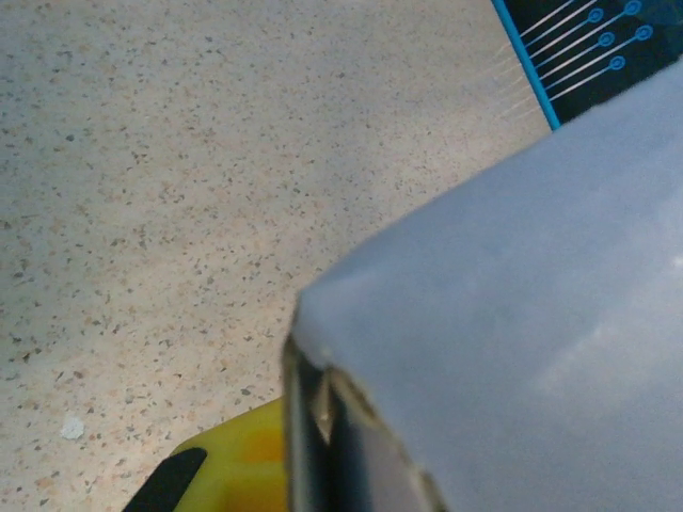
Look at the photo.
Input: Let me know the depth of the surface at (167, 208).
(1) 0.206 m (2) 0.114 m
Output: (1)
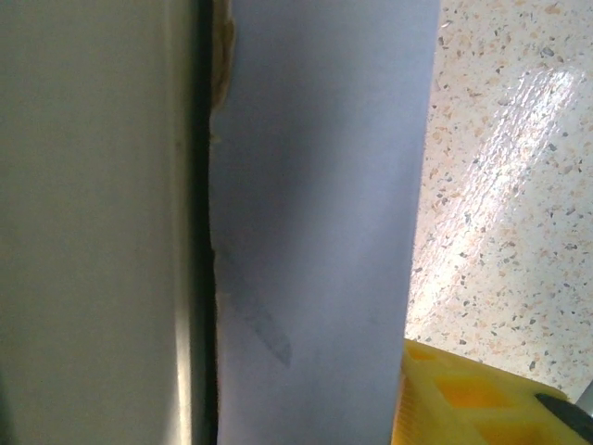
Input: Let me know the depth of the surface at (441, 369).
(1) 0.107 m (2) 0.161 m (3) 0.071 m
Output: (3)
